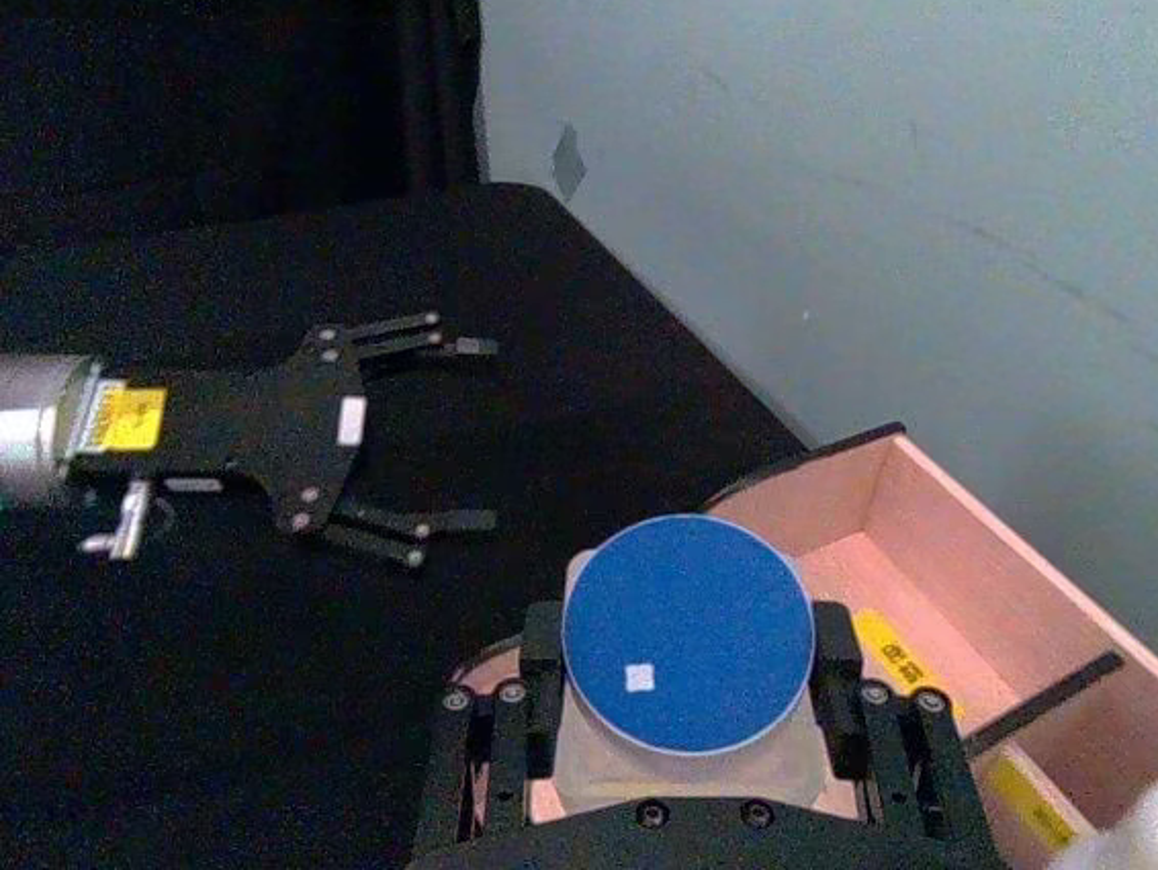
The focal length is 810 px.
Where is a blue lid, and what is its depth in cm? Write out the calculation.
Position in the image: (688, 619)
Edges: (563, 635), (813, 635)
Apparent size = 813 − 563 = 250 px
Real size ≈ 4.5 cm
Distance = focal length × real size / apparent size = 810 × 4.5 / 250 = 14.6 cm
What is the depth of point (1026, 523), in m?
0.389
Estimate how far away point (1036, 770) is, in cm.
22.2
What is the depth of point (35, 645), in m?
0.367
